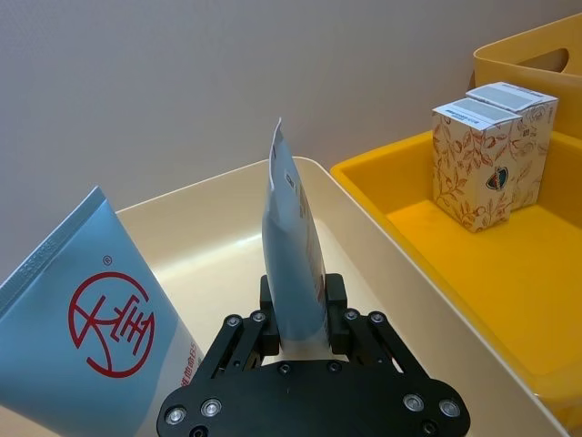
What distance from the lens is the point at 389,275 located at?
0.235 m

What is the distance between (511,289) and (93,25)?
1.229 ft

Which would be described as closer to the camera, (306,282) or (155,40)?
(306,282)

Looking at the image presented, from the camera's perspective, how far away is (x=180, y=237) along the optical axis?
14.66 inches

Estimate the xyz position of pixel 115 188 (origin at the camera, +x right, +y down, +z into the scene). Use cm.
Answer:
(-16.6, -3.0, 34.0)

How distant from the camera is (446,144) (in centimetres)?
30.6

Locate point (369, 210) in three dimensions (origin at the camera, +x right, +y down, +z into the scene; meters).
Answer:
(0.059, -0.007, 0.266)

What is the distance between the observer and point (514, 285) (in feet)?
0.868

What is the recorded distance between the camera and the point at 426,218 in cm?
34.7

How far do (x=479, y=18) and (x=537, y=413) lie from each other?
0.370m

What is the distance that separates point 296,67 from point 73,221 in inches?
10.40

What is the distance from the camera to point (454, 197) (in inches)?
12.67

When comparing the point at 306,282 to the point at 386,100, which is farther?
the point at 386,100

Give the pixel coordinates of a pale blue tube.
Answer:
[291, 236]

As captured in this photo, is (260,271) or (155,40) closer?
(155,40)

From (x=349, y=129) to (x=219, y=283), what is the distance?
0.207 metres

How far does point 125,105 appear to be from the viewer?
1.009 feet

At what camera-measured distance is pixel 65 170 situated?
31.9cm
